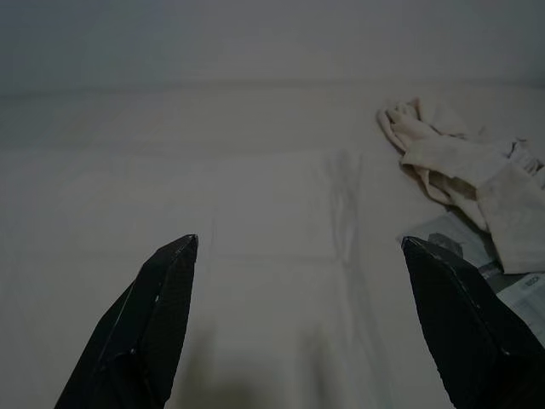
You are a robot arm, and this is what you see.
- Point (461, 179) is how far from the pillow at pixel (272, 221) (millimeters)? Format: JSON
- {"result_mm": 319}
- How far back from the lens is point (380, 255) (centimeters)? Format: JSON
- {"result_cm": 45}
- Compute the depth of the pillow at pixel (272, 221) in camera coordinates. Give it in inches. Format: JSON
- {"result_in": 13}
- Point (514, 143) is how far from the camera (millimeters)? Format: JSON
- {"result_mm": 526}
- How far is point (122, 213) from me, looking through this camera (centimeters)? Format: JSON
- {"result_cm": 34}
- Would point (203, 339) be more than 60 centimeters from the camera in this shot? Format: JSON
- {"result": false}
